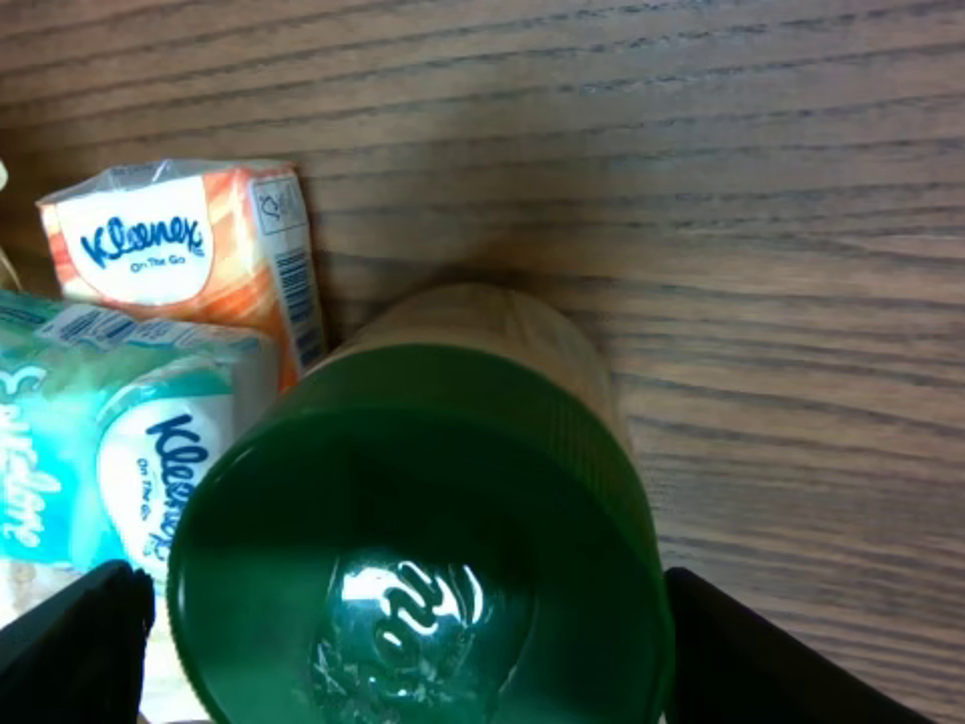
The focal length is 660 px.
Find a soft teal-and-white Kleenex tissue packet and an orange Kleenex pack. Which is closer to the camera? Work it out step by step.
Soft teal-and-white Kleenex tissue packet: pixel (85, 411), depth ~ 11.3 cm
Orange Kleenex pack: pixel (179, 238), depth ~ 13.7 cm
Comparison: 11.3 < 13.7
Closer to the camera: soft teal-and-white Kleenex tissue packet
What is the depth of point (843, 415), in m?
0.144
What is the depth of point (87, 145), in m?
0.163
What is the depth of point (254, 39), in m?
0.149
